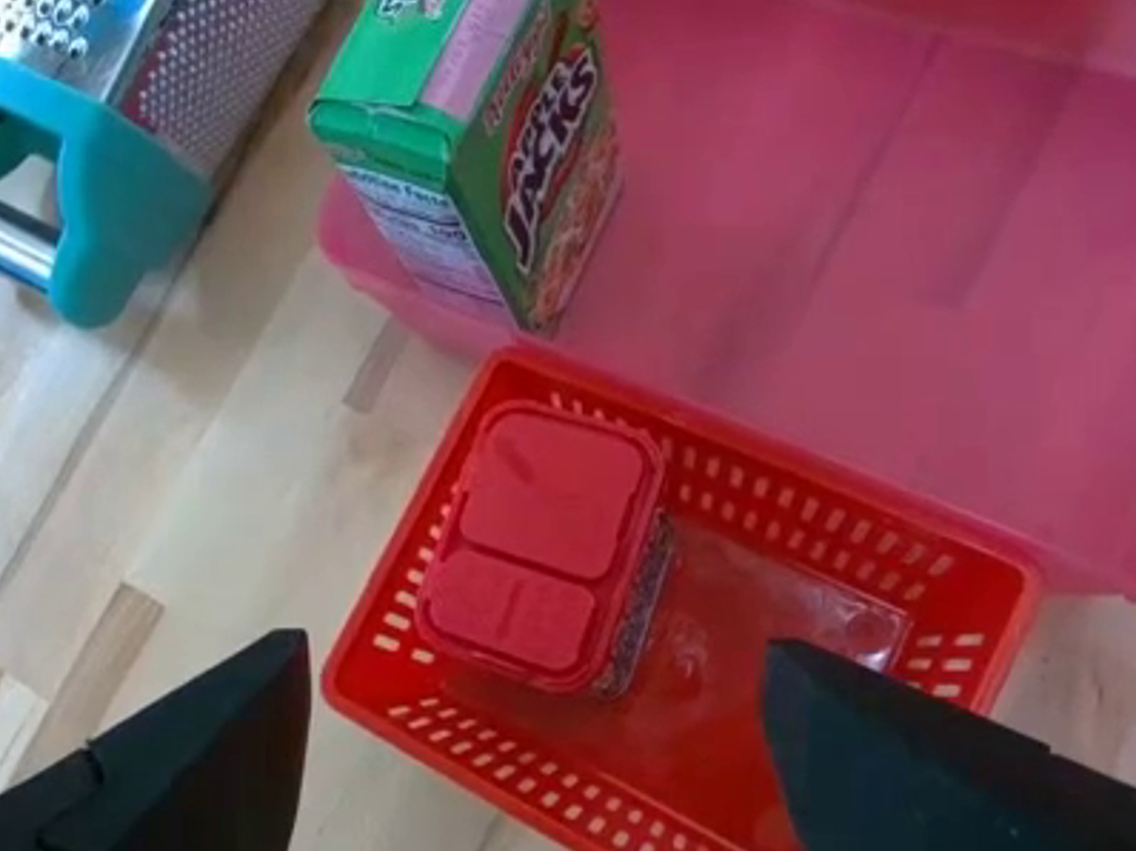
### whats closer to the camera the pink tray or the green box
Return JSON.
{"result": "green box"}

### Before I do anything, I need to know how wide the red container at pixel x=543, y=544 is. (in m) Return JSON.
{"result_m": 0.046}

### Range to the red basket? (in m) Return JSON.
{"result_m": 0.282}

